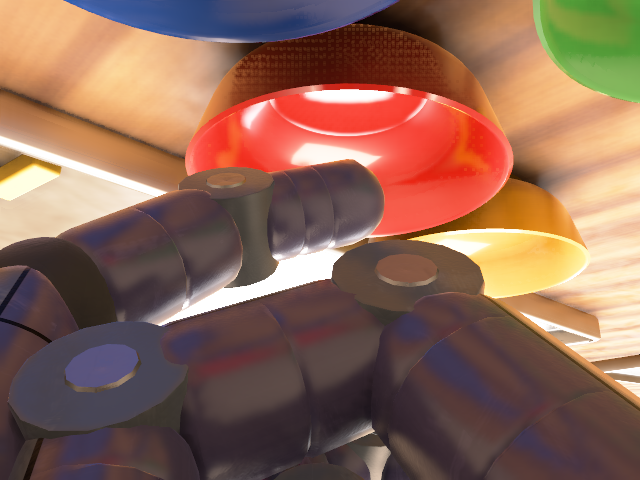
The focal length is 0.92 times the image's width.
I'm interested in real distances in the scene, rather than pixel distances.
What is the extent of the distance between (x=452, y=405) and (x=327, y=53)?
138 mm

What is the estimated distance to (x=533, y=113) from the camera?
0.852 feet

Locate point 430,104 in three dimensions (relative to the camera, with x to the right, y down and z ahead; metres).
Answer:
(0.045, -0.055, 0.241)

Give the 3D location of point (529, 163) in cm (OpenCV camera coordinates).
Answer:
(10.7, -3.9, 30.2)

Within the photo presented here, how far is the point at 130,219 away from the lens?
10.1 cm

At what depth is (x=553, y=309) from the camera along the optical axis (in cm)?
52.7

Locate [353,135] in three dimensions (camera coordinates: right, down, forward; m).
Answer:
(0.015, -0.047, 0.267)

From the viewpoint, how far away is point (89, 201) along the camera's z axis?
13.28 inches

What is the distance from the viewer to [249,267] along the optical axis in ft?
0.39

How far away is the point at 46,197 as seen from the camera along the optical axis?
1.094 ft

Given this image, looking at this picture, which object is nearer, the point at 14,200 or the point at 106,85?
the point at 106,85

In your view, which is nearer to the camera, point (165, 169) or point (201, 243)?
point (201, 243)

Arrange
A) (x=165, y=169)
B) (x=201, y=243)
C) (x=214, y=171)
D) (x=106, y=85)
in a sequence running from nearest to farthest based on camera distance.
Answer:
(x=201, y=243), (x=214, y=171), (x=106, y=85), (x=165, y=169)

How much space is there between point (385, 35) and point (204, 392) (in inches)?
5.82

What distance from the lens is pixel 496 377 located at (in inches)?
2.38

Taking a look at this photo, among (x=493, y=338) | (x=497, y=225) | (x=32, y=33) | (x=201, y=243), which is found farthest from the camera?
(x=497, y=225)

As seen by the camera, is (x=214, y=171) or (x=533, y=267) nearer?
(x=214, y=171)

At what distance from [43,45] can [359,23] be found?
11.9 centimetres

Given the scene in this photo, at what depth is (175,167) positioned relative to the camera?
295 millimetres

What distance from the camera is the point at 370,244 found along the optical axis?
90 mm

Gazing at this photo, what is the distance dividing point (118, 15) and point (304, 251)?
0.07 metres

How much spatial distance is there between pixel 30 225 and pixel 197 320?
344 mm

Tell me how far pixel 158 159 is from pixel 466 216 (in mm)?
150
